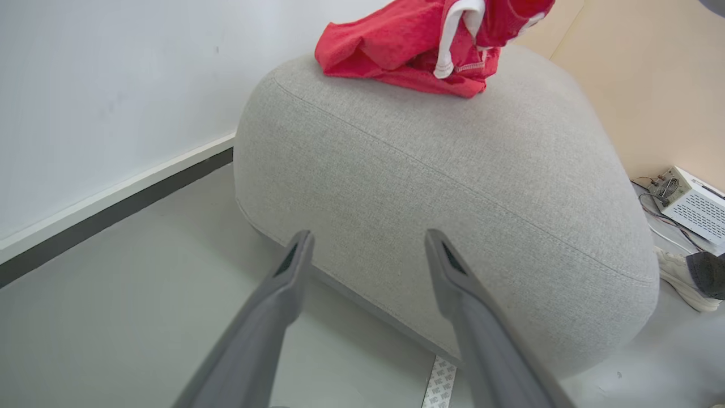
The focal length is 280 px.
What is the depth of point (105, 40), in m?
0.339
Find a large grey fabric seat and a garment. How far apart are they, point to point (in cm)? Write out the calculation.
Large grey fabric seat: at (374, 160), depth ≈ 30.1 cm
Garment: at (421, 37), depth ≈ 28.6 cm
Gap across the image ≈ 13.7 cm
Depth gap = 30.1 - 28.6 = 1.5 cm
Straight-line distance = √(gap across the image² + depth gap²) = √(13.7² + 1.5²) = 13.8 cm
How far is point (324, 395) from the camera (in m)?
0.398
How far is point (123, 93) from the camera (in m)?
0.392
